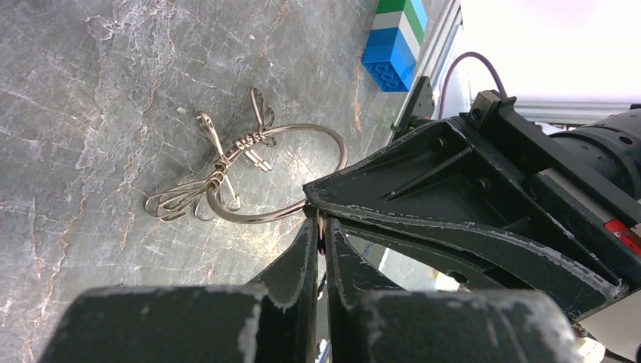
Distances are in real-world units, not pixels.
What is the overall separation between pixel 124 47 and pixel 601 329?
248mm

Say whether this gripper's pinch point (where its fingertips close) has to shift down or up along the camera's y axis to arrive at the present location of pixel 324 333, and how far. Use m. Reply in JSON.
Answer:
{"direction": "down", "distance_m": 0.030}

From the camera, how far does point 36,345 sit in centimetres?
14.8

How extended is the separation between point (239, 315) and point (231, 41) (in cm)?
20.9

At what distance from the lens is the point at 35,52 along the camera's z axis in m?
0.132

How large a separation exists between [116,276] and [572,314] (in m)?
0.209

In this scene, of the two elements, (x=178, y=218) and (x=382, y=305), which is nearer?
(x=382, y=305)

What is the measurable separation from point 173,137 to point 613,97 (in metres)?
0.759

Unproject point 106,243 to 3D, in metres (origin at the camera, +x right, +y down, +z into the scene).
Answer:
(-0.112, 0.031, 0.165)

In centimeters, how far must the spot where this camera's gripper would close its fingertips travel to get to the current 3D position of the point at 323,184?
1.8

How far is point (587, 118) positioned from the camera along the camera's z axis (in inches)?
24.89

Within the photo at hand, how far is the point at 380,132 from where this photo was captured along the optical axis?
40.0cm

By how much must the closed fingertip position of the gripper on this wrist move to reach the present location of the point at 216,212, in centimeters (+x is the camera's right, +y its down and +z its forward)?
(-6.7, 0.0, 5.6)

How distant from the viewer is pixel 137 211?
6.91 inches

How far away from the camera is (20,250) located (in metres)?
0.138

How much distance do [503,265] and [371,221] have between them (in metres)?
0.055

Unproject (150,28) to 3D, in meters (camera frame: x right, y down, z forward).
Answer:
(-0.090, -0.079, 0.166)

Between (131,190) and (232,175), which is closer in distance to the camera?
(131,190)

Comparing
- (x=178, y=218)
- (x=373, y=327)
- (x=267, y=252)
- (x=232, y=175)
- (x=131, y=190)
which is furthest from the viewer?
(x=267, y=252)

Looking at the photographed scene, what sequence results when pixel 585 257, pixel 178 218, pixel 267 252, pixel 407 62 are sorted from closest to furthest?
pixel 585 257 → pixel 178 218 → pixel 267 252 → pixel 407 62

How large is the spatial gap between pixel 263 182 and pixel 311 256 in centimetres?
16.0

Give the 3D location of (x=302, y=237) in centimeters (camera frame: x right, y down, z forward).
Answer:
(-0.8, 2.0, 11.8)

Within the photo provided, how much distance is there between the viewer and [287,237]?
285 mm

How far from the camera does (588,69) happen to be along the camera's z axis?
22.83 inches

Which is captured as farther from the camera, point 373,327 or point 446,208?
point 446,208

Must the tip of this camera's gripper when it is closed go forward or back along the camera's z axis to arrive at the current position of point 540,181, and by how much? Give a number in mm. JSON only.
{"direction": "back", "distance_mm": 23}

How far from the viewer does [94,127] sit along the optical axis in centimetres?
15.3
